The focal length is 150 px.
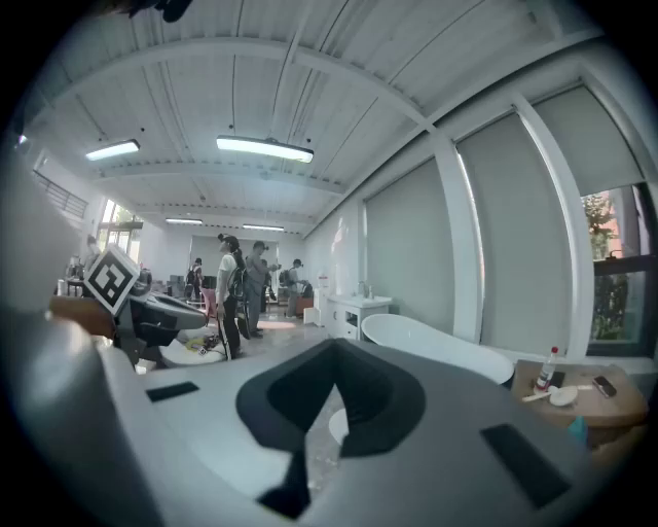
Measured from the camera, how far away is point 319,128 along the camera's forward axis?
156.8 centimetres

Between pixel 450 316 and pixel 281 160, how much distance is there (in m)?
3.032

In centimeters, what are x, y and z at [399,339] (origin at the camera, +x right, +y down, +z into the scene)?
(66.9, 79.1, 143.6)

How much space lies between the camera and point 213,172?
1852mm

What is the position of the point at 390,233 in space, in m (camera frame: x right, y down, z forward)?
(0.822, -0.431, 2.194)

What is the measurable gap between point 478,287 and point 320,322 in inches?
115.49

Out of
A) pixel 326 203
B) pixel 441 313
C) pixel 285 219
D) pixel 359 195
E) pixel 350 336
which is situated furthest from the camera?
pixel 285 219

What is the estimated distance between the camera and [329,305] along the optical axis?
2413 mm

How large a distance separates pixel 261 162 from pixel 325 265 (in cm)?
268.9

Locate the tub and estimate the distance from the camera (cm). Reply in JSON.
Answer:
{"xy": [437, 349], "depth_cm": 114.6}

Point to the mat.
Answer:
(336, 424)

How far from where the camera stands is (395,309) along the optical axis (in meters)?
2.003

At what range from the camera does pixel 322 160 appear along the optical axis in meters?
2.165

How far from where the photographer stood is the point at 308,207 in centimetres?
390.5

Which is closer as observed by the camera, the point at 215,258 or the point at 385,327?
the point at 385,327

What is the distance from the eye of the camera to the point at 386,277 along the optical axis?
7.321 ft

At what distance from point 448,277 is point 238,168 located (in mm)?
3241

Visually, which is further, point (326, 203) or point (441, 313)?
point (326, 203)

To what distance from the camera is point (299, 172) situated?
8.024ft
